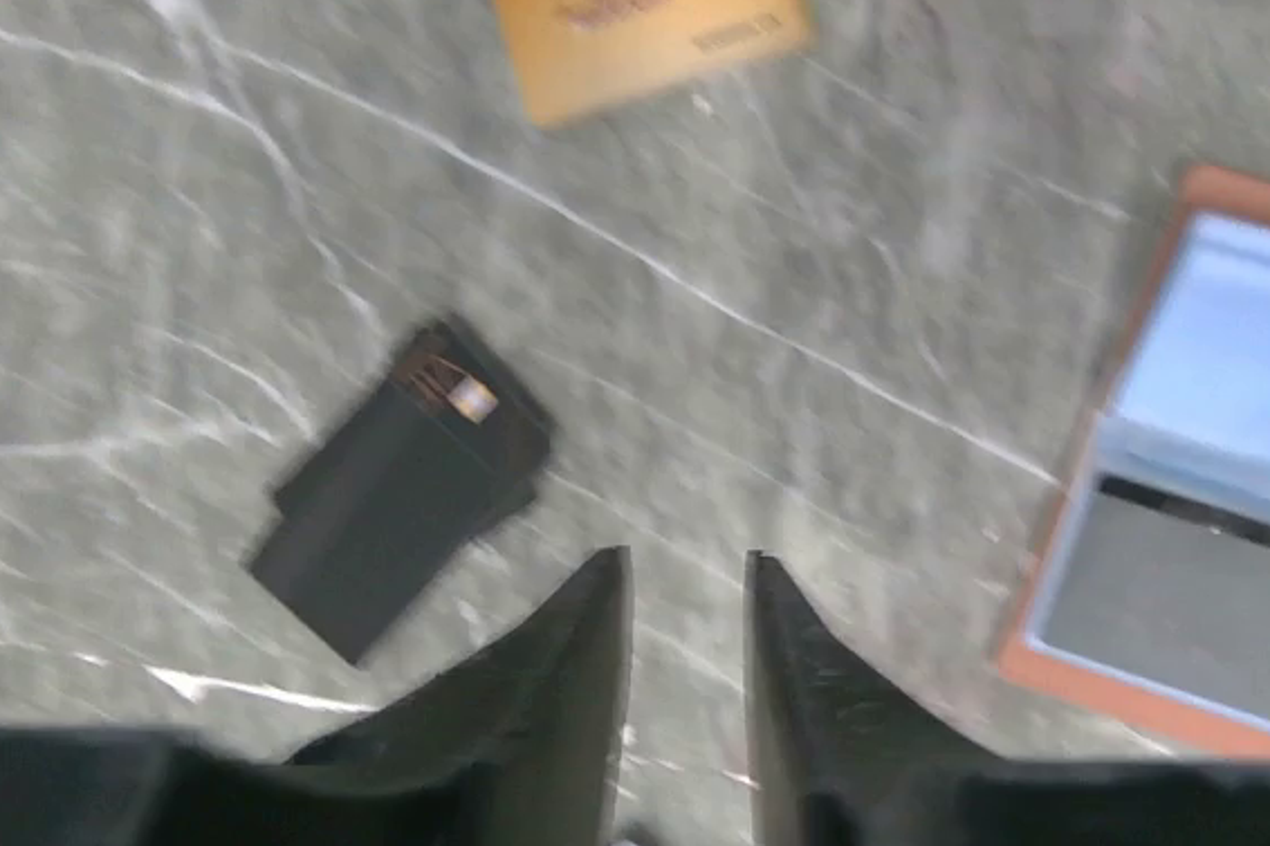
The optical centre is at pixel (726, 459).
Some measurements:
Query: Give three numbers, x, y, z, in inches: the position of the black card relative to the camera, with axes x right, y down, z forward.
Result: (-4.1, 0.4, 12.3)
